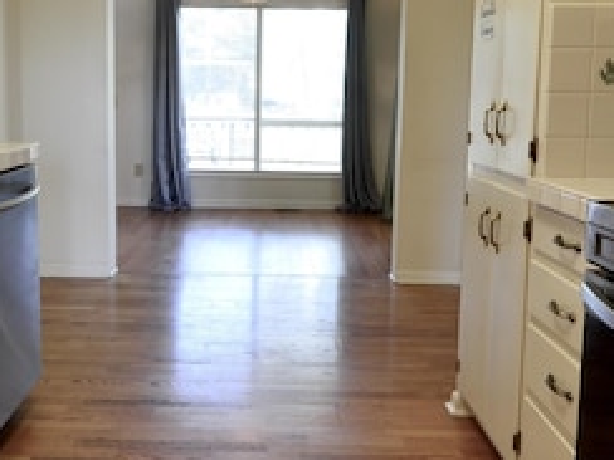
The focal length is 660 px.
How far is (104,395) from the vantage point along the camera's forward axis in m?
2.50

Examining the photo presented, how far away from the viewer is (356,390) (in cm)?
271

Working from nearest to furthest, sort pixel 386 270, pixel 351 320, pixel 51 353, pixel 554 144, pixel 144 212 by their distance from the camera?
pixel 554 144 < pixel 51 353 < pixel 351 320 < pixel 386 270 < pixel 144 212

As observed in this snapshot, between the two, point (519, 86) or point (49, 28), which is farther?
point (49, 28)

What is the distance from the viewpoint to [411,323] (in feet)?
11.6

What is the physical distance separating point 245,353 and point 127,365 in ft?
1.74

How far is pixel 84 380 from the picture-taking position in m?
2.62

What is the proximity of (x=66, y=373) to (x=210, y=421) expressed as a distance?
0.72m

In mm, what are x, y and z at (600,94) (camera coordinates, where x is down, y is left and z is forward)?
(-370, -755, 1868)

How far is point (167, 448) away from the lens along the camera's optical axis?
85.6 inches

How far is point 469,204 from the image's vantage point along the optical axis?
2.43m

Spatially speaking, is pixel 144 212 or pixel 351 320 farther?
pixel 144 212

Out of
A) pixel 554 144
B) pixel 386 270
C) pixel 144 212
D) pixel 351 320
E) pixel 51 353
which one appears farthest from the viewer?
pixel 144 212

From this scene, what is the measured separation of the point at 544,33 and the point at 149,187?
532cm

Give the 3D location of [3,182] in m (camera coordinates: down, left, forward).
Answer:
(-0.15, 0.94, 1.91)

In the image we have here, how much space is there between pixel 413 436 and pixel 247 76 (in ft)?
16.3

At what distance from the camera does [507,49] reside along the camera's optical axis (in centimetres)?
210

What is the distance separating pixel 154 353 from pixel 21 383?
0.85 meters

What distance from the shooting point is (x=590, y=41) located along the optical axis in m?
1.83

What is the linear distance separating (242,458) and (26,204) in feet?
3.53

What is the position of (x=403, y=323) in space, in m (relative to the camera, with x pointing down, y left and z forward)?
(0.45, -0.45, 3.53)

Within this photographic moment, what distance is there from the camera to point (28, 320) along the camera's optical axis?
219 centimetres

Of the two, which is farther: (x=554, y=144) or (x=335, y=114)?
(x=335, y=114)
